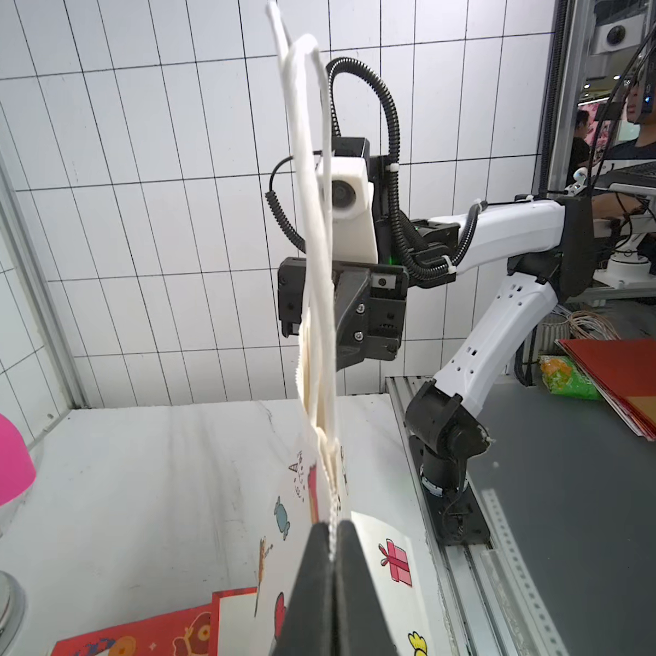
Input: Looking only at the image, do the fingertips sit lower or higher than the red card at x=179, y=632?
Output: Higher.
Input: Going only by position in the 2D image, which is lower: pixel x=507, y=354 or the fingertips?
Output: The fingertips.
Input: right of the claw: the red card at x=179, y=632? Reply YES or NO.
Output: NO.
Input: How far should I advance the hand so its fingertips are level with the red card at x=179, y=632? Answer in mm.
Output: About 122 mm.
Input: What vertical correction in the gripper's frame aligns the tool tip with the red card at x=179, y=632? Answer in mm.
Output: Down: 297 mm.
